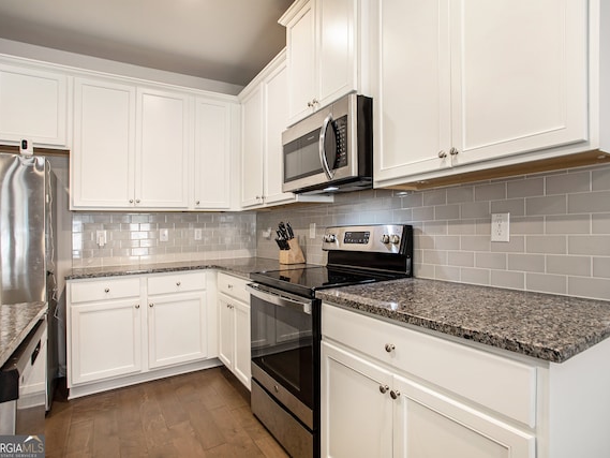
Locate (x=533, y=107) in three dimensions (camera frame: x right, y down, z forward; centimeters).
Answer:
(70, -37, 107)

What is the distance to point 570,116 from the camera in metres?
0.98

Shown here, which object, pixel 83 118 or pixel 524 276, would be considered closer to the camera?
pixel 524 276

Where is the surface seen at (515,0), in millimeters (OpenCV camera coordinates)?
(658, -714, 1105)

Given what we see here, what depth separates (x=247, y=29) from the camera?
108 inches

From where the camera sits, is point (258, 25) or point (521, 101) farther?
point (258, 25)

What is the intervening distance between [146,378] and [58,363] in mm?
725

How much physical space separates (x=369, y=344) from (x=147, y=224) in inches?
103

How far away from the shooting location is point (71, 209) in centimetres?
277

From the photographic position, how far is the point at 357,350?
1370 mm

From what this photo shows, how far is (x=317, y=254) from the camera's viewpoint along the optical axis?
2699mm

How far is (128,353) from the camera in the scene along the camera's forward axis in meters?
2.72

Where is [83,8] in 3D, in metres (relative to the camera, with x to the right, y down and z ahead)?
(-1.48, -1.47, 2.47)

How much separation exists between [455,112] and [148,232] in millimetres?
2828

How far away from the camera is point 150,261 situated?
3291mm

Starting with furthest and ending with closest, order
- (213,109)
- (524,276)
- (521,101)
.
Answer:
(213,109), (524,276), (521,101)

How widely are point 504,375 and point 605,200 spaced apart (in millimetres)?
759

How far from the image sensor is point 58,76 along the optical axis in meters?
2.70

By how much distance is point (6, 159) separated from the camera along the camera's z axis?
2214mm

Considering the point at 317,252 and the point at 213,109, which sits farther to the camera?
the point at 213,109

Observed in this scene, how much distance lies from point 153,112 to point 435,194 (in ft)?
7.87

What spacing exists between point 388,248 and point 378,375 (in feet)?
2.59

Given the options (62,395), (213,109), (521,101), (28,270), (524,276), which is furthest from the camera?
(213,109)
